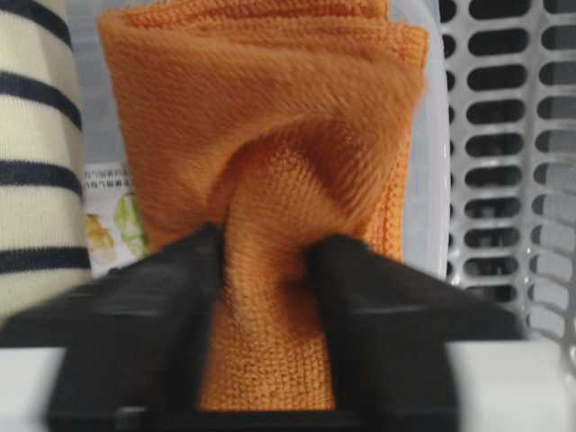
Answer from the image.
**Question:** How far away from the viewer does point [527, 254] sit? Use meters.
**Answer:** 0.264 m

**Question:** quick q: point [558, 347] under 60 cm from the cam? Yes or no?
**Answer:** Yes

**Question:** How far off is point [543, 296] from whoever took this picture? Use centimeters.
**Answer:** 26.6 cm

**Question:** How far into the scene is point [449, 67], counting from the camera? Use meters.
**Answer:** 0.240 m

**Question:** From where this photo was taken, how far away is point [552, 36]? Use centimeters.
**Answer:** 23.8 cm

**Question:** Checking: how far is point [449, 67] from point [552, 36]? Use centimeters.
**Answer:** 4.4 cm

